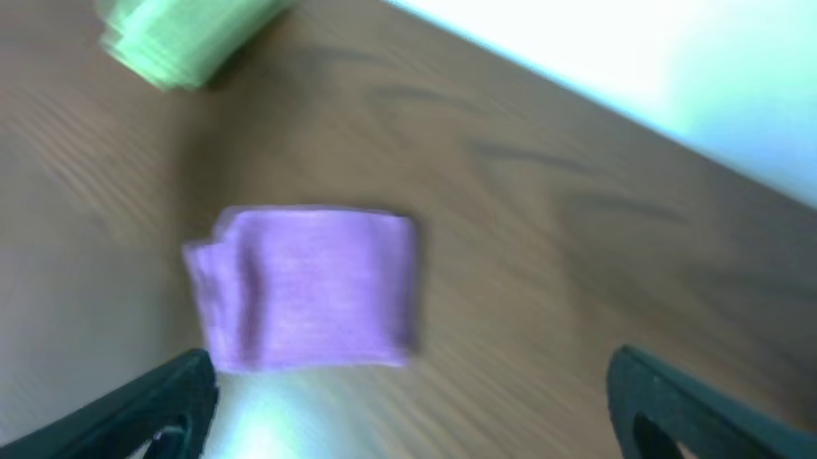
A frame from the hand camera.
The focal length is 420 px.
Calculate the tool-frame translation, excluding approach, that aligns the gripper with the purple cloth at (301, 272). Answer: left 7.8 centimetres, down 8.9 centimetres
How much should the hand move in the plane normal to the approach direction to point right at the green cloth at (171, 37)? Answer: left 23.0 centimetres, up 7.4 centimetres
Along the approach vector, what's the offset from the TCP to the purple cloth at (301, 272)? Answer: 19.7 centimetres
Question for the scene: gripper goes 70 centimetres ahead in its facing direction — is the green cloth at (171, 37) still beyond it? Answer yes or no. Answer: no
